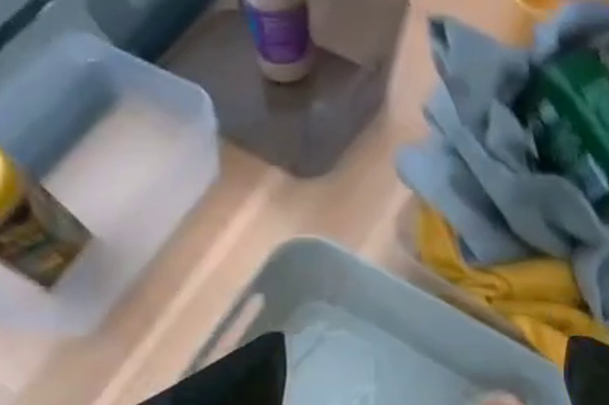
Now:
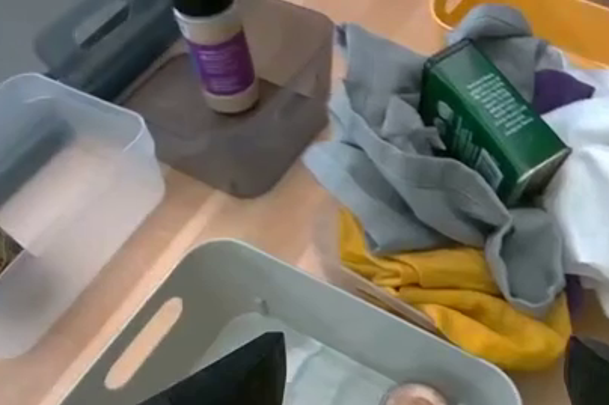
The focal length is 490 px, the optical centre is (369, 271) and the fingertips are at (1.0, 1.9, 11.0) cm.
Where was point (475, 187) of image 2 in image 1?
[576, 206]
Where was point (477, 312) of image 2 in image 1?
[565, 326]
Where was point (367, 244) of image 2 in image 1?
[460, 253]
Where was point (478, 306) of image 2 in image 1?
[567, 320]
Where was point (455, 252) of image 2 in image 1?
[546, 264]
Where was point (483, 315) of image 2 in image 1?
[570, 329]
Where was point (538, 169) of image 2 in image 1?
out of view
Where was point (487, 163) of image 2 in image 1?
[591, 172]
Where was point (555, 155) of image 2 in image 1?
out of view
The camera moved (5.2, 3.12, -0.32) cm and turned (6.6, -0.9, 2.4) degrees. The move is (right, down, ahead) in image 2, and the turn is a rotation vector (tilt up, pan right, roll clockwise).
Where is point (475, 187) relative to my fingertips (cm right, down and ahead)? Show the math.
In image 1: (576, 206)
Lens distortion: small
With the camera's turn undone = (576, 206) rotated by (-6.6, 0.9, -2.4) degrees = (581, 254)
Disparity in x = 581 - 475 = 106 px
Pixels from centre = 581 - 369 = 212 px
Depth = (focal length × move right - pixels from centre × move ahead) / disparity = (490 × 5.2 - 212 × (-0.32)) / 106 = (2548 - (-67.84)) / 106 = 2615.84 / 106 = 24.7 cm
Right of the camera = (x - centre x) × depth / focal length = (475 - 369) × 24.7 / 490 = 5.3 cm
Down from the camera = (y - centre y) × depth / focal length = (187 - 271) × 24.7 / 490 = -4.2 cm
Offset = (right, down, depth) - fingertips = (5.3, -4.2, 24.7) - (1.0, 1.9, 11.0) = (4.3, -6.1, 13.7) cm
Between the fingers? no
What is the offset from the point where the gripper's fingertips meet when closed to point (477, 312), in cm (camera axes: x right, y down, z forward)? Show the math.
In image 1: (565, 326)
Lens distortion: small
With the camera's turn undone = (565, 326) rotated by (-6.6, 0.9, -2.4) degrees = (581, 376)
Disparity in x = 581 - 477 = 104 px
Pixels from centre = 581 - 369 = 212 px
Depth = (focal length × move right - pixels from centre × move ahead) / disparity = (490 × 5.2 - 212 × (-0.32)) / 104 = (2548 - (-67.84)) / 104 = 2615.84 / 104 = 25.2 cm
Right of the camera = (x - centre x) × depth / focal length = (477 - 369) × 25.2 / 490 = 5.6 cm
Down from the camera = (y - centre y) × depth / focal length = (312 - 271) × 25.2 / 490 = 2.1 cm
Offset = (right, down, depth) - fingertips = (5.6, 2.1, 25.2) - (1.0, 1.9, 11.0) = (4.6, 0.2, 14.2) cm
Between the fingers? no
